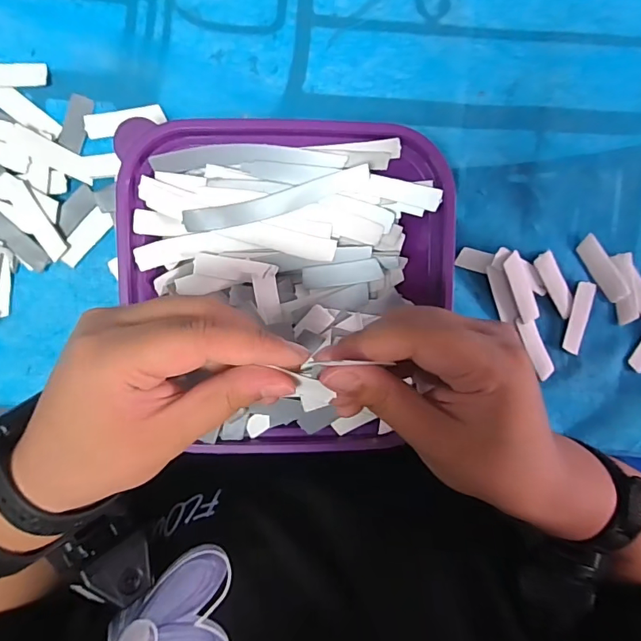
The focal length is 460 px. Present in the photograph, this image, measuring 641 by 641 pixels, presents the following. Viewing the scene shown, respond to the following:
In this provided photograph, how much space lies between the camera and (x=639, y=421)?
325 millimetres

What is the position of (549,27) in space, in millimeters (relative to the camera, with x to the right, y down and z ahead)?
(141, -181, 287)

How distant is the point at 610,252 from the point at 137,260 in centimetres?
29.7

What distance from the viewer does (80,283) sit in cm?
28.6

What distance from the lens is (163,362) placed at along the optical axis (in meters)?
0.16

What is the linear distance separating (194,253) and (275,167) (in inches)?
2.63

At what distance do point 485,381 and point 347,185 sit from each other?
13.6 centimetres

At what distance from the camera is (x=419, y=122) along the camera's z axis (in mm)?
289

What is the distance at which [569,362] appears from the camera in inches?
12.45

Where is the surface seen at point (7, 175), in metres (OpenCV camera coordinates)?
(-0.185, -0.085, 0.268)

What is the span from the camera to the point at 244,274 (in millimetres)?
267

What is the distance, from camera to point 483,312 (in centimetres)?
30.5

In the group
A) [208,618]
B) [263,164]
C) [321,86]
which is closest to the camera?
[208,618]

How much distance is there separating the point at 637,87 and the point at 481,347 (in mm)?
240

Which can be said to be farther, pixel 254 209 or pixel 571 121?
pixel 571 121

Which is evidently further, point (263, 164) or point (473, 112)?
point (473, 112)

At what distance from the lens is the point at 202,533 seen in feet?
0.83

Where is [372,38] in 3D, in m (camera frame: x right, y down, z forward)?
(0.032, -0.172, 0.281)

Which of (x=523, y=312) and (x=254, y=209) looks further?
(x=523, y=312)

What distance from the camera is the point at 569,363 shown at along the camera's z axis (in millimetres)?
316

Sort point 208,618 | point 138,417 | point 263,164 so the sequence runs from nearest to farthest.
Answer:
1. point 138,417
2. point 208,618
3. point 263,164

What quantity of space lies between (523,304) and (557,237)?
1.95 inches

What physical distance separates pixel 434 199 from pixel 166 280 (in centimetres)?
15.8
